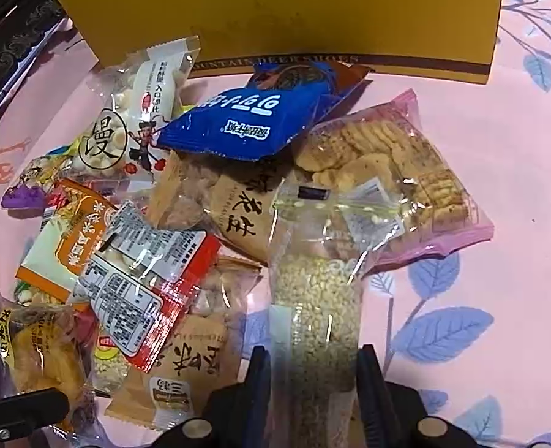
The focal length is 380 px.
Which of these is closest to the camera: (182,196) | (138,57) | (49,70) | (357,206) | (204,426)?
(204,426)

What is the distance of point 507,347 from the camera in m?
0.141

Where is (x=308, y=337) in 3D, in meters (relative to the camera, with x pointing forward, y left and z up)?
(0.100, -0.009, -0.031)

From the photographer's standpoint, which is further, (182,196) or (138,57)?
(138,57)

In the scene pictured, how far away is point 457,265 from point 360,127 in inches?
3.40

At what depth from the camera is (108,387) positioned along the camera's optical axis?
0.560ft

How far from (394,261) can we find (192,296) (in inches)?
3.72

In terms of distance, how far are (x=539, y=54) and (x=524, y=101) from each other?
0.069 meters

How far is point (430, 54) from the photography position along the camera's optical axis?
217 mm

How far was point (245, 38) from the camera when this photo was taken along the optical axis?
0.820ft

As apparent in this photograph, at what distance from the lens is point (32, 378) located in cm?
16.6

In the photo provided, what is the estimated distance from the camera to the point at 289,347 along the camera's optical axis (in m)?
0.101

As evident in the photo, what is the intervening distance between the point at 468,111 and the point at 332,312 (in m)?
0.182

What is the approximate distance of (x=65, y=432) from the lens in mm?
167

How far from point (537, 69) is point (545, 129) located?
66 millimetres

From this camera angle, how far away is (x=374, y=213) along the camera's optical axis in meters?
0.161

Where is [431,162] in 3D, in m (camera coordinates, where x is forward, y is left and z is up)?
(0.168, -0.074, 0.031)

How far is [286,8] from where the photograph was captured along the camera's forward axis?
0.217 meters

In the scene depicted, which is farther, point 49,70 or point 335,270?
point 49,70

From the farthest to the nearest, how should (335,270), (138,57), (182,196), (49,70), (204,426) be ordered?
(49,70)
(138,57)
(182,196)
(335,270)
(204,426)

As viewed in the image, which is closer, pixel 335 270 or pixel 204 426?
pixel 204 426

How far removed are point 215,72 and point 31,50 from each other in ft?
1.049

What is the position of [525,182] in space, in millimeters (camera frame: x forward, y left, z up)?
(178, -139, 27)
